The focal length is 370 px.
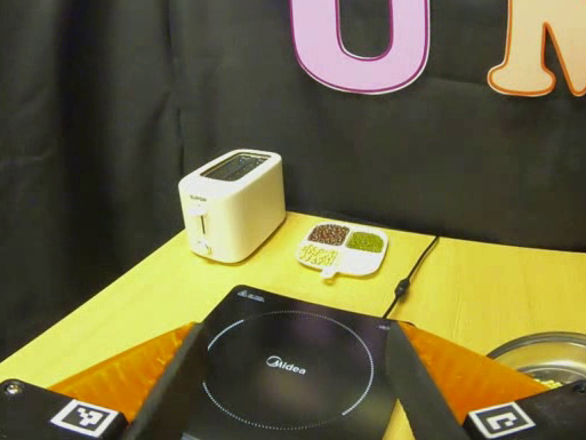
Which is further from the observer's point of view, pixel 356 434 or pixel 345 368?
pixel 345 368

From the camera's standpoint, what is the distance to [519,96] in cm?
47.7

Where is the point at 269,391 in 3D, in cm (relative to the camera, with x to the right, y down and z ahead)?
(-2.6, 21.0, 35.2)

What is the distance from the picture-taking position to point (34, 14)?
44.1 cm

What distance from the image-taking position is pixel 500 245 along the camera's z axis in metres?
0.636

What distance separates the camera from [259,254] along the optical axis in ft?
2.170

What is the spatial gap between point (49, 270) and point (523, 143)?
944mm

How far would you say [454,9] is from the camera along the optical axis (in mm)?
441

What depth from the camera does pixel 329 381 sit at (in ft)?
1.189

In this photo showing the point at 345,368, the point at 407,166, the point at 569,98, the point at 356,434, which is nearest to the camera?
the point at 356,434

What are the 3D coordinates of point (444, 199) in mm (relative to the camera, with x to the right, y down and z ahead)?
(282, -38, 636)

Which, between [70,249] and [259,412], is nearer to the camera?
[259,412]

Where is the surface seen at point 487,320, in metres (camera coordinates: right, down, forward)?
(0.285, 0.180, 0.472)

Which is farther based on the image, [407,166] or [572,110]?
[407,166]

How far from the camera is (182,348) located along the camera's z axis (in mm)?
130

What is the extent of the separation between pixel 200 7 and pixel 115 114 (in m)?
0.308

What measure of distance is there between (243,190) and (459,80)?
1.343ft

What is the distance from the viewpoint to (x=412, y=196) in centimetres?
65.8

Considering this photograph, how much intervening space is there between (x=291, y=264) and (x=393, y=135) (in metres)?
0.313

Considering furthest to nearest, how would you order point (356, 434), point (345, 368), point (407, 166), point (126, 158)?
point (126, 158), point (407, 166), point (345, 368), point (356, 434)

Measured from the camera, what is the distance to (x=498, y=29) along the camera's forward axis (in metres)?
0.428

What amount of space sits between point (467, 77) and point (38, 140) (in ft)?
2.525

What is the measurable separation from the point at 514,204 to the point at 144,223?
30.85 inches
